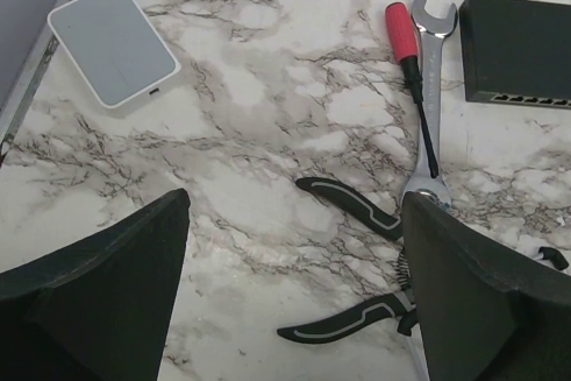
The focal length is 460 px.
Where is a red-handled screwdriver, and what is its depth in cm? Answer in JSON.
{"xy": [400, 28], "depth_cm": 41.5}
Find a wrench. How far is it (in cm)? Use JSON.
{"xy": [434, 30], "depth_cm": 42.8}
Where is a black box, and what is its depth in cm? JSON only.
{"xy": [529, 51], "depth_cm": 41.2}
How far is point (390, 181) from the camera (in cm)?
38.3
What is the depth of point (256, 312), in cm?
33.9
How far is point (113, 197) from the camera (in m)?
0.352
